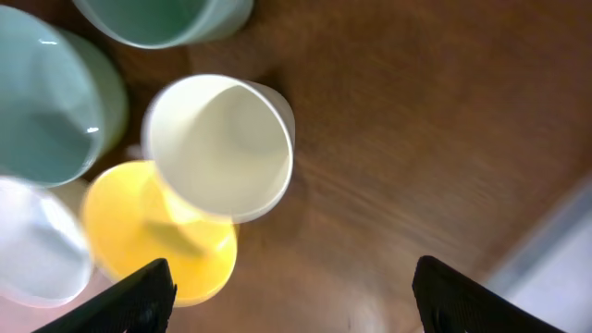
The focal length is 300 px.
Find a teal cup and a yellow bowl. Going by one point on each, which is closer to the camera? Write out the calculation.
Teal cup: at (146, 23), depth ≈ 16.3 cm
Yellow bowl: at (136, 234), depth ≈ 26.3 cm
Compare the depths: 16.3 < 26.3
Answer: teal cup
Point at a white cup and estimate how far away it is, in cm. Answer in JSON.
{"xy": [218, 137], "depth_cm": 22.8}
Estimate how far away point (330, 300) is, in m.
0.28
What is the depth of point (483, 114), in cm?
20.8
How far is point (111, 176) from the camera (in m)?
0.22
